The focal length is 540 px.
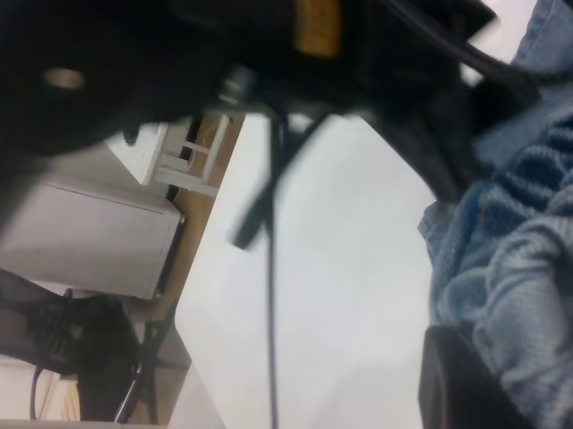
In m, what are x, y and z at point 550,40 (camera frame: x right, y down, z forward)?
(0.190, -0.127, 0.389)

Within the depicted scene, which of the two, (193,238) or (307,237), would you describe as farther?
(193,238)

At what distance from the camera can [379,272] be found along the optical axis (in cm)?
48.9

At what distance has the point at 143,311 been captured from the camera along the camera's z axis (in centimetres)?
345.3

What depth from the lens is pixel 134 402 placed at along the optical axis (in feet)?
8.220

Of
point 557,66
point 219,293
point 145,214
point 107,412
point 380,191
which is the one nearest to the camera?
point 557,66

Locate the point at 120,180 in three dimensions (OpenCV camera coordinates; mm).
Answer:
(-1047, -258, 3541)

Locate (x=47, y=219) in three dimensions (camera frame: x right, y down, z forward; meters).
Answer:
(-1.311, -0.002, 3.074)

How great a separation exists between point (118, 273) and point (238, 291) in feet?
9.276

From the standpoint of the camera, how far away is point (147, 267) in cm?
343.9

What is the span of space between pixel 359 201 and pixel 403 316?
13.2cm

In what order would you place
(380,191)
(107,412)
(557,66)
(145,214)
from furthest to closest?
1. (145,214)
2. (107,412)
3. (380,191)
4. (557,66)

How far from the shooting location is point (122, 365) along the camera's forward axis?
2.580 m

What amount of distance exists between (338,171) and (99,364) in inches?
90.70

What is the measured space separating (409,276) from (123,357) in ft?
7.842

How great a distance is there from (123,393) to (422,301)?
7.832 ft

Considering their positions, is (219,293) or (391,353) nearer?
(391,353)

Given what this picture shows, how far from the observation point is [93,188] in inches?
127.58

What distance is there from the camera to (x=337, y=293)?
53.1cm

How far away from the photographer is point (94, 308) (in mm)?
2810

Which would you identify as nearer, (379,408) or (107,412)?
(379,408)

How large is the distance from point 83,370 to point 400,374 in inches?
95.02

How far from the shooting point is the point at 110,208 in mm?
3213
